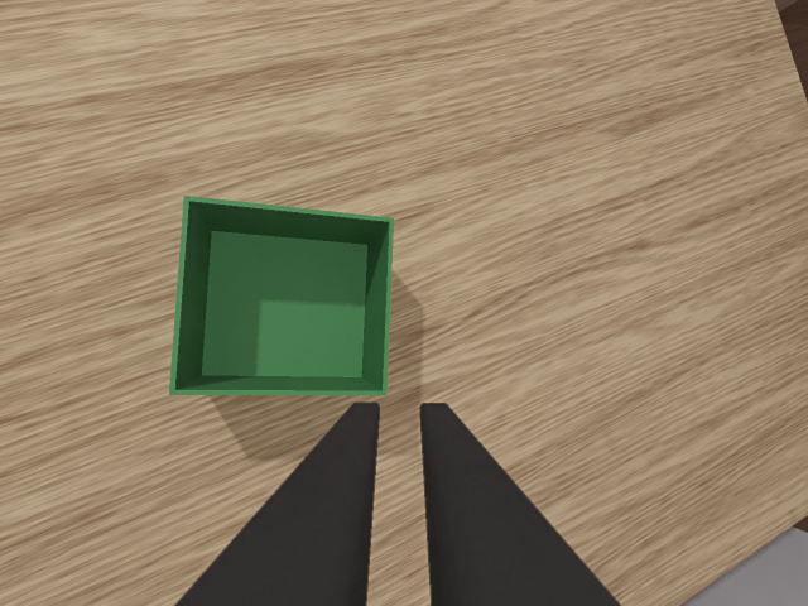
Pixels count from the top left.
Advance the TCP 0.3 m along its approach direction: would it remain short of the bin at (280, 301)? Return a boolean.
False

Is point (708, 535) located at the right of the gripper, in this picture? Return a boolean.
True

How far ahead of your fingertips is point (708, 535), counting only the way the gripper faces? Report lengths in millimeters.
187 mm

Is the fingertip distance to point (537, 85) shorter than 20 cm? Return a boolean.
False

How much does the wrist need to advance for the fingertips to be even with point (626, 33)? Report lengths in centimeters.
31.7 cm

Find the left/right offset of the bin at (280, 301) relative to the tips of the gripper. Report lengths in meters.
Left by 0.078 m

